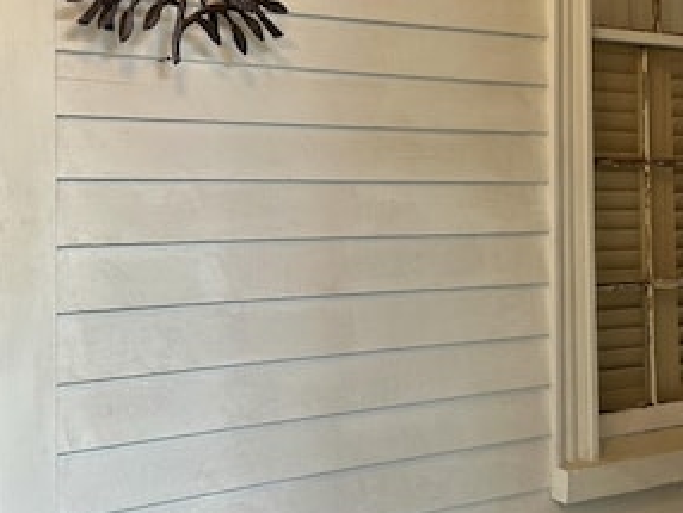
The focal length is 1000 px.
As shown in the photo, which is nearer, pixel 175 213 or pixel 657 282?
pixel 175 213

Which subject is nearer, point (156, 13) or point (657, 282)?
point (156, 13)

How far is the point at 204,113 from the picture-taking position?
185 cm

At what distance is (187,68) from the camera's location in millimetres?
1822

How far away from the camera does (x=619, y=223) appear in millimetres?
2635

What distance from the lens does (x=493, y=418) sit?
7.57 feet

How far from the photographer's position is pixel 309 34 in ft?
6.49

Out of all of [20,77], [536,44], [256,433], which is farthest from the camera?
[536,44]

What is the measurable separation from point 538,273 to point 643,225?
1.53ft

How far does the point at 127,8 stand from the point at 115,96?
0.16 meters

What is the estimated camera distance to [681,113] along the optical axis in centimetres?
277

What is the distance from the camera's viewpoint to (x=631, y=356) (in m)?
2.67

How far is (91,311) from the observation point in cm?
173

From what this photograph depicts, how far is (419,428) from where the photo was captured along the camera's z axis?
2.18m

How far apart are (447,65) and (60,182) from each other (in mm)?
929

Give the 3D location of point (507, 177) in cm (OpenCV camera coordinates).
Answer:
(38, -18, 232)

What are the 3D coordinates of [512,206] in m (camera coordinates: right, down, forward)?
(0.39, -0.12, 2.33)

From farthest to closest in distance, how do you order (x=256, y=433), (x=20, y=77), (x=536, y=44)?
(x=536, y=44)
(x=256, y=433)
(x=20, y=77)

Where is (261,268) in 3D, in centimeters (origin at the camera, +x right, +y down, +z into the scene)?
(-16, 2, 194)

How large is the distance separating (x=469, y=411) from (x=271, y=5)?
0.99 meters

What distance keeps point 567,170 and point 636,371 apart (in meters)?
0.63

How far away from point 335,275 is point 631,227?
98cm

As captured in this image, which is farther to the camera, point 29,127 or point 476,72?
point 476,72
